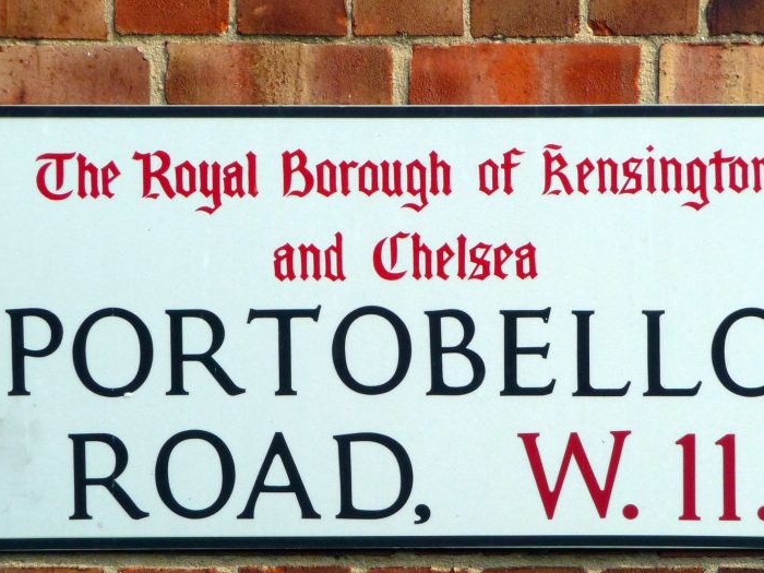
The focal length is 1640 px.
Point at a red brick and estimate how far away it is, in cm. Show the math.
Position in the image: (524, 74)
Edges: (410, 74), (639, 72)
Size in pixels = √((639 - 410)² + (74 - 72)²) = 229 px
Actual size ≈ 21.5 cm
Depth = focal length · actual size / size in pixels = 1640 · 21.5 / 229 = 154.0 cm
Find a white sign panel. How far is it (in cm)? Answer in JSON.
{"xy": [405, 327], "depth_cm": 153.2}
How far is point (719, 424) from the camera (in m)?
1.530
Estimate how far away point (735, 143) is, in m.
1.531
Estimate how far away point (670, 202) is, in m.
1.529
